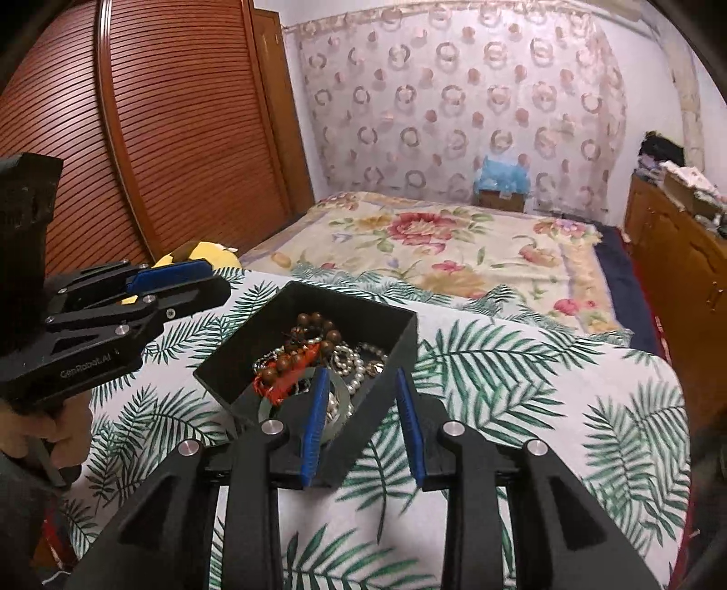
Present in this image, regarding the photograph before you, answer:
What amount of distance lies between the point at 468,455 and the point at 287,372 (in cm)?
16.9

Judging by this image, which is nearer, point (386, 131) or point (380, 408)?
point (380, 408)

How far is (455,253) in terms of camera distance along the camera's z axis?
89.4 cm

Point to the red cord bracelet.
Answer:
(284, 379)

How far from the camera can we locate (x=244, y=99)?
2.835 feet

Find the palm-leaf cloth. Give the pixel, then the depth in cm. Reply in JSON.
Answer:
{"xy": [523, 386], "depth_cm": 19.4}

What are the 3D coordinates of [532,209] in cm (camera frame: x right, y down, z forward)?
(118.4, -67.3, 160.1)

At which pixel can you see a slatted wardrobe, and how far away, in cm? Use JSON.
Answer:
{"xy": [159, 136], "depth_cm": 61.1}

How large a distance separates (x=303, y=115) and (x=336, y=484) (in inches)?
93.05

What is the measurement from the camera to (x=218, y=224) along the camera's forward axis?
950mm

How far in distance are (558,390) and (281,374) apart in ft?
0.744

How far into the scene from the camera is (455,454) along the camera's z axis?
0.071m

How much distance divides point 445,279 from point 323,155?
70.26 inches

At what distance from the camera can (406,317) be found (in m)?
0.205

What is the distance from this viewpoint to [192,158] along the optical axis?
2.493ft

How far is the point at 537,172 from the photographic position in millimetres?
1431

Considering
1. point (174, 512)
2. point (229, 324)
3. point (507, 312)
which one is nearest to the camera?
point (174, 512)

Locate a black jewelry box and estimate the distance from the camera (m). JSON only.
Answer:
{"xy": [364, 318], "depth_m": 0.230}

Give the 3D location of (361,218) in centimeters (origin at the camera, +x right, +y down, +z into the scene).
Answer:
(-0.3, -38.7, 118.1)

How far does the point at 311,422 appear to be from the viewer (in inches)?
3.27

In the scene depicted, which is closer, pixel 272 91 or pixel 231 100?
pixel 231 100
